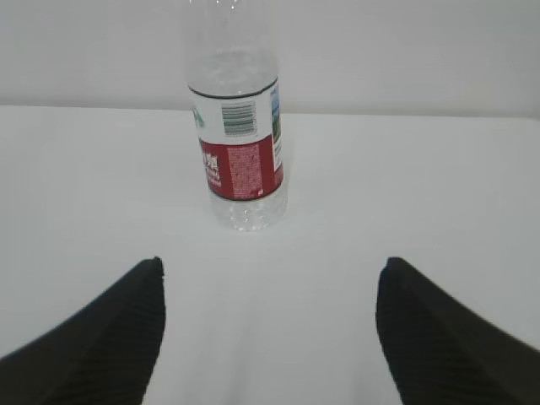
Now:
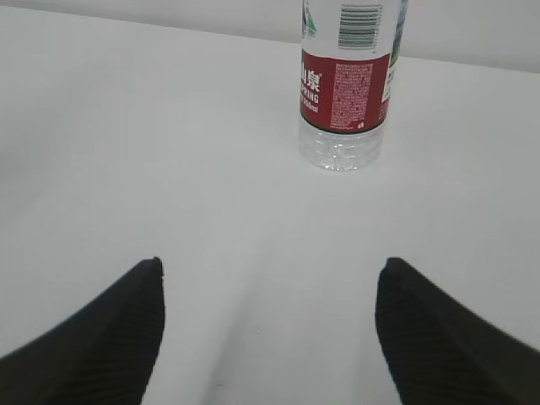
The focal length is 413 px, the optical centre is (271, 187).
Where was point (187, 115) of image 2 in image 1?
[107, 197]
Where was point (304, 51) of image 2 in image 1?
[199, 139]
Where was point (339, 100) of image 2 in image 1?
[237, 176]
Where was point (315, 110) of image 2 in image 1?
[219, 184]
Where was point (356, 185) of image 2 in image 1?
[267, 242]
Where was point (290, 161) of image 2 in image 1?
[207, 228]
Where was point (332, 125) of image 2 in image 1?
[235, 195]
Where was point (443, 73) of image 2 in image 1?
[334, 123]
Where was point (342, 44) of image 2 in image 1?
[229, 133]
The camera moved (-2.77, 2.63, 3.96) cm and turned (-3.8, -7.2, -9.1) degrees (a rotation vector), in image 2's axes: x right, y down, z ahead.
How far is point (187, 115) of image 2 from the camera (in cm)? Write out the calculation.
Match in image 1: (107, 197)
Lens distortion: small
Without the rotation = (107, 197) rotated by (3.8, 7.2, 9.1) degrees = (167, 149)
Parallax in y = 149 - 115 = 34 px
Pixels from centre = 149 - 187 = -38 px
Depth = (focal length · move down - pixels from centre · move ahead) / parallax = (413 · 2.63 - (-38) · 3.96) / 34 = (1086.19 - (-150.48)) / 34 = 1236.67 / 34 = 36.4 cm
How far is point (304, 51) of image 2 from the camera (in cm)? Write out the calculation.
Match in image 1: (199, 139)
Lens distortion: small
Without the rotation = (199, 139) rotated by (3.8, 7.2, 9.1) degrees = (262, 105)
Parallax in y = 105 - 51 = 54 px
Pixels from centre = 105 - 187 = -82 px
Depth = (focal length · move down - pixels from centre · move ahead) / parallax = (413 · 2.63 - (-82) · 3.96) / 54 = (1086.19 - (-324.72)) / 54 = 1410.91 / 54 = 26.1 cm
